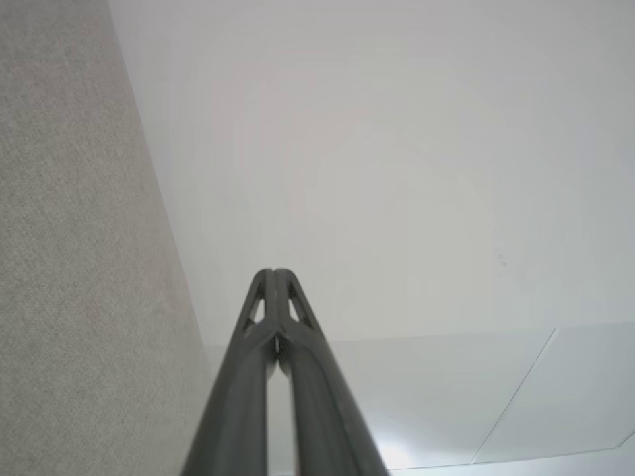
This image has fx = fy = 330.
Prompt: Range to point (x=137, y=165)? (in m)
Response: 0.324

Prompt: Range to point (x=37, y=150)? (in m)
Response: 0.178

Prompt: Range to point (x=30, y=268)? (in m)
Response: 0.170

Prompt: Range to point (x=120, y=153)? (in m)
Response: 0.284

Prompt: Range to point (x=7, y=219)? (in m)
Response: 0.155

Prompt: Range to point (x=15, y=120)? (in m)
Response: 0.162

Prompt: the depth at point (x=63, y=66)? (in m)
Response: 0.206

